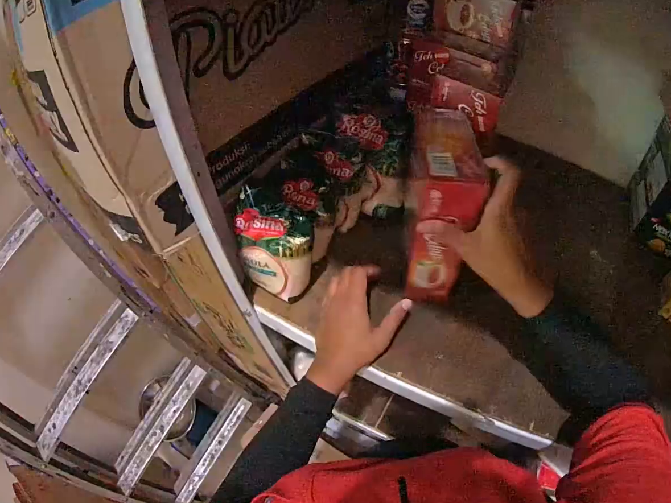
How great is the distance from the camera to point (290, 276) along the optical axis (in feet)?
1.374

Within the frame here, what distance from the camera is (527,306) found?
0.967 feet

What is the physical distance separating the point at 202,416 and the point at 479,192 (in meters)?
1.478

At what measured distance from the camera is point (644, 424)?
195 mm

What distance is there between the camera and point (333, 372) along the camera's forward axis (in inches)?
14.58

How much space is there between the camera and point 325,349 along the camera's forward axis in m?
0.390

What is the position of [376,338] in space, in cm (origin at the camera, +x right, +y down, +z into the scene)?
(4.4, 9.7, 38.0)

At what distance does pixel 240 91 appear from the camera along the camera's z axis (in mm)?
330

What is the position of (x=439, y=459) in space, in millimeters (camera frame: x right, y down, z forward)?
(94, 200, 282)

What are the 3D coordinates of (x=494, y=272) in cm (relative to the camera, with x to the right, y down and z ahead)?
(14.8, 2.0, 30.4)

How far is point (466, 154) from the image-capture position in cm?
31.8

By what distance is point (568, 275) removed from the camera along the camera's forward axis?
420 mm

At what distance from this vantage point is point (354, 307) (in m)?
0.392
